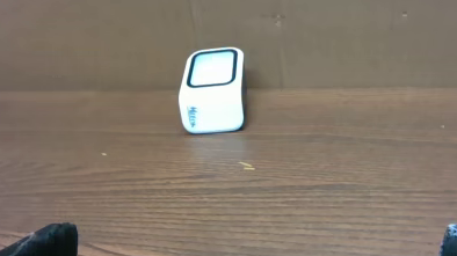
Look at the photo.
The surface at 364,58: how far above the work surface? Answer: Measured up from the work surface, the surface at 364,58 is at 5 centimetres.
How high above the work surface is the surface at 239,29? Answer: Measured up from the work surface, the surface at 239,29 is at 11 centimetres.
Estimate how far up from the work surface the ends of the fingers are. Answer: The tool tip's height over the work surface is 18 centimetres.
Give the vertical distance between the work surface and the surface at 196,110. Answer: Measured up from the work surface, the surface at 196,110 is at 4 centimetres.
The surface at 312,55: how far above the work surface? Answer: The surface at 312,55 is 6 centimetres above the work surface.
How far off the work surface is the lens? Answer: The camera is 26 centimetres above the work surface.
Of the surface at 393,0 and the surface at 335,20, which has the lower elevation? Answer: Of the surface at 393,0 and the surface at 335,20, the surface at 335,20 is lower.
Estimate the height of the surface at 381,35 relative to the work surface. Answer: Measured up from the work surface, the surface at 381,35 is at 8 centimetres.
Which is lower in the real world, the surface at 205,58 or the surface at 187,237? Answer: The one that's lower is the surface at 187,237.
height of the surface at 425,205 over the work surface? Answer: The surface at 425,205 is 0 centimetres above the work surface.
